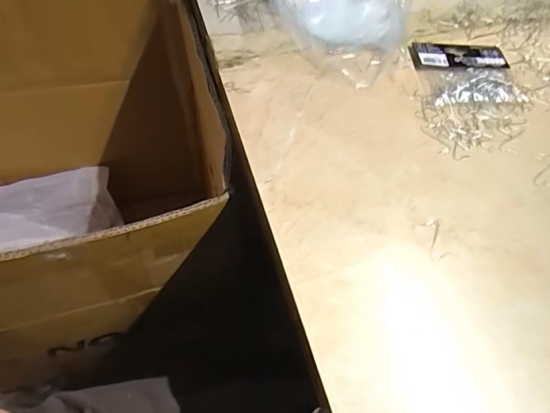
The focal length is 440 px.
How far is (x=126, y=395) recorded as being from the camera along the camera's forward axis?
18.61 inches

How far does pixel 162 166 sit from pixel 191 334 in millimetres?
339

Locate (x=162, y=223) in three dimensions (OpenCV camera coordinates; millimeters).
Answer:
(-99, 15, 391)

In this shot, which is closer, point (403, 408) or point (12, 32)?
point (403, 408)

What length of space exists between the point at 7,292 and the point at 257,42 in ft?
1.12

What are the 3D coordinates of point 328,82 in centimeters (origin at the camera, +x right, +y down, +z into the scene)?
(5.3, -12.1, 43.8)

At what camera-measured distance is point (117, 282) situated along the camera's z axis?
0.47 meters

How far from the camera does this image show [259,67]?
1.461ft

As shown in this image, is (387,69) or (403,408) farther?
(387,69)

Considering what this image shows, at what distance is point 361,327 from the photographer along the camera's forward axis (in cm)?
30.3

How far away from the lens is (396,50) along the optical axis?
0.46 metres

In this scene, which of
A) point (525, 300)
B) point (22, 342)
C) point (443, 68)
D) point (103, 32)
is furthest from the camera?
point (103, 32)

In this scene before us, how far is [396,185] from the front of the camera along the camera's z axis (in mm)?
374

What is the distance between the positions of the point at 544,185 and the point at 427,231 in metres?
0.12

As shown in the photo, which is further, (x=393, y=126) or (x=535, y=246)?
(x=393, y=126)

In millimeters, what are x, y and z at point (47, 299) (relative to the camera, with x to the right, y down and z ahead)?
(-231, 94, 452)

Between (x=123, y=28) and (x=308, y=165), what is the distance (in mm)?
376

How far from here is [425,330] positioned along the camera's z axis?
1.000 feet

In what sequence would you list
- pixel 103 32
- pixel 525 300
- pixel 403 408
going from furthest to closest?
pixel 103 32 > pixel 525 300 > pixel 403 408

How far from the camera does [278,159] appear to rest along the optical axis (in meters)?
0.38

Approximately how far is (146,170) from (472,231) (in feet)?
2.13

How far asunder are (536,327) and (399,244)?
11.0cm

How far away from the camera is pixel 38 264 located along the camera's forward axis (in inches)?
14.90
